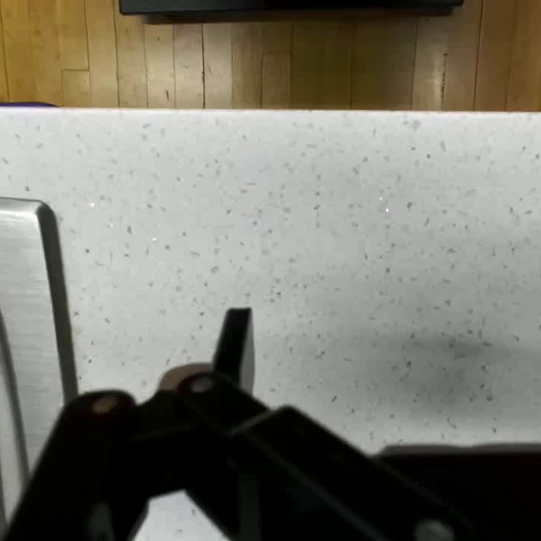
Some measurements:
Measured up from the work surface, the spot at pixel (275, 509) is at 16.9 cm.
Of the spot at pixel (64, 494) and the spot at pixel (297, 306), the spot at pixel (64, 494) is higher.
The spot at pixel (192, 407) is 15.4 cm above the work surface.
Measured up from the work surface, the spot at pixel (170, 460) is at 15.3 cm.
